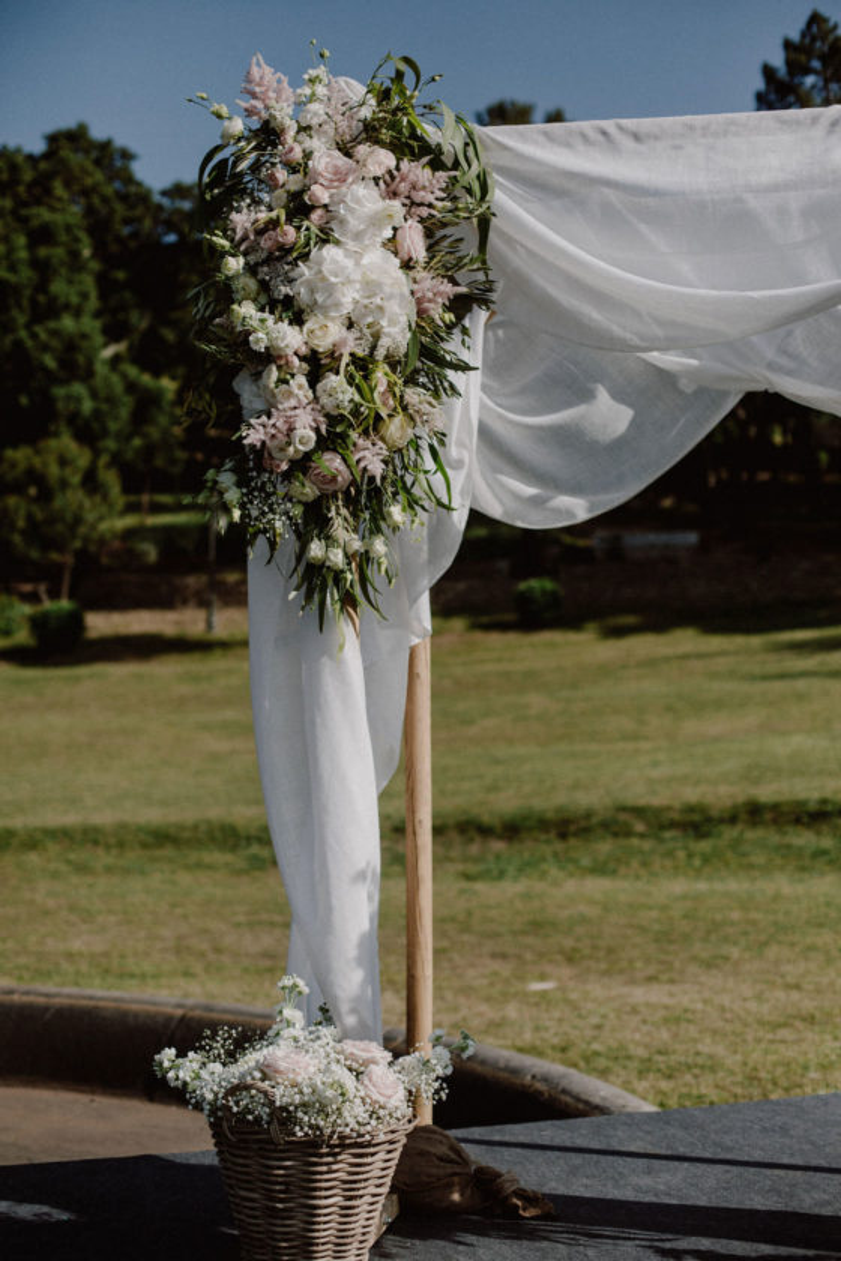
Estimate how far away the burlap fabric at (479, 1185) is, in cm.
321.1
